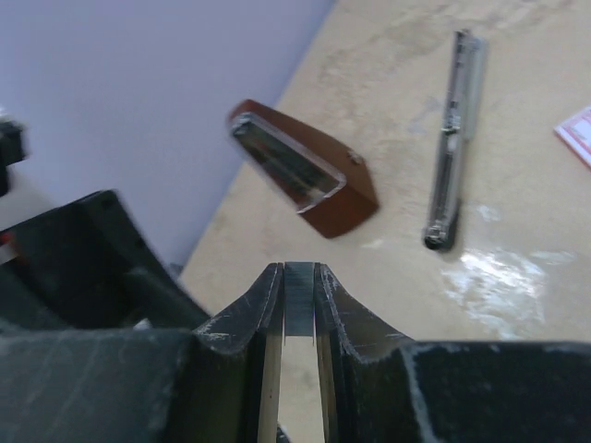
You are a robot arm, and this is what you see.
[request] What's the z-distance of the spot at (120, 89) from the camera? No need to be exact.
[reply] about 60 centimetres
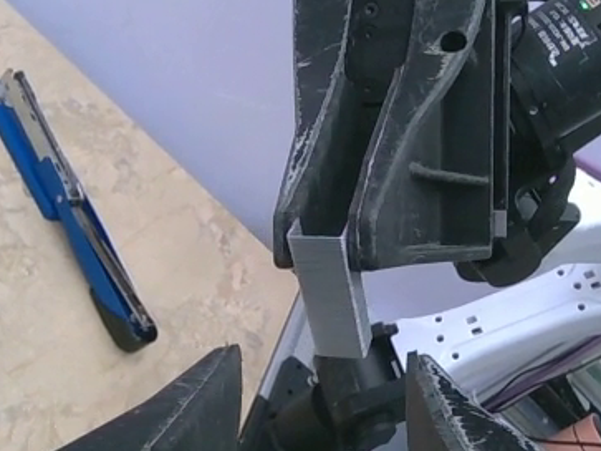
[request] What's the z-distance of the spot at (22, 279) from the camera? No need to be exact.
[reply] about 51 centimetres
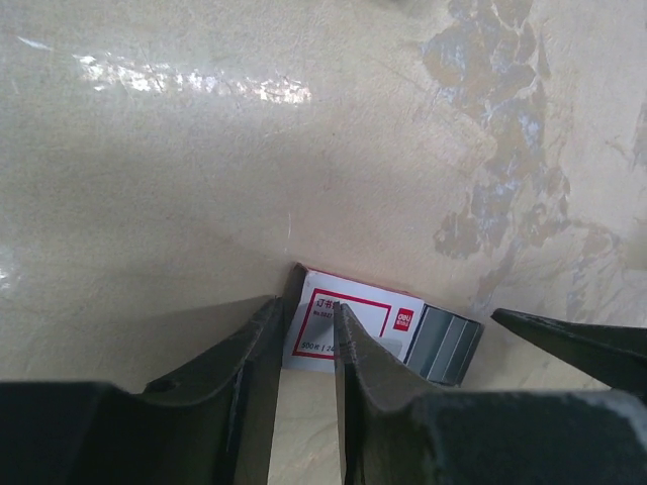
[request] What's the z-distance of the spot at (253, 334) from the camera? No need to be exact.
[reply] about 11 centimetres
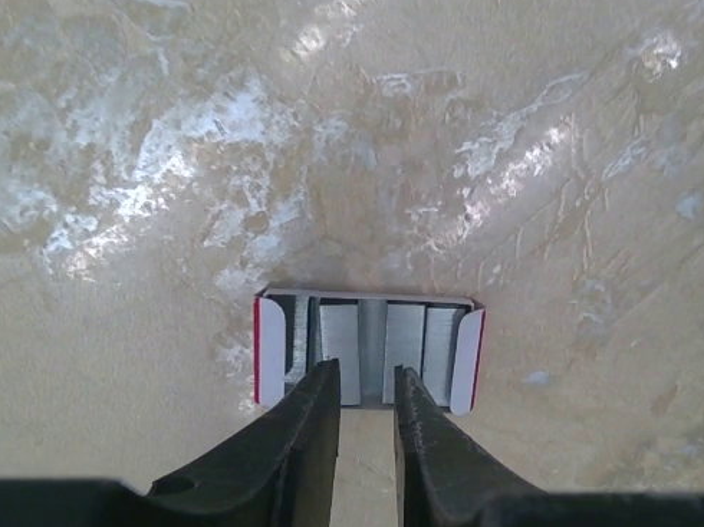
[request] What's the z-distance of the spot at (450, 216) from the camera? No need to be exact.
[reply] about 18 centimetres
